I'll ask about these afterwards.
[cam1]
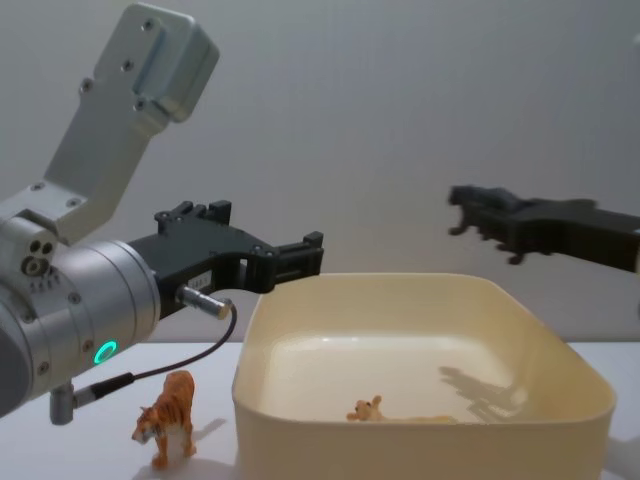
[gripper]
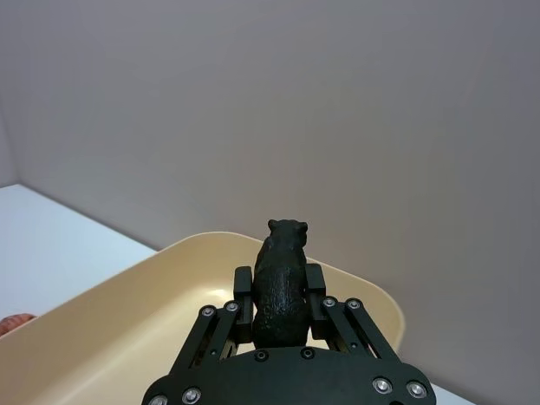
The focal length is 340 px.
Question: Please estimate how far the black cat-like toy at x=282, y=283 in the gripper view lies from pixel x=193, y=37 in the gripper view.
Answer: 28cm

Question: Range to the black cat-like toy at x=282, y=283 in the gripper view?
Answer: 15cm

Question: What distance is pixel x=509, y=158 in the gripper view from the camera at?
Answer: 23cm

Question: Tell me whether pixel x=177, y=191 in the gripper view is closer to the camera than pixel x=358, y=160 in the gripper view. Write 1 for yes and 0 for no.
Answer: 0

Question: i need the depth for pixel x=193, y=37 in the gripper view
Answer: 34cm

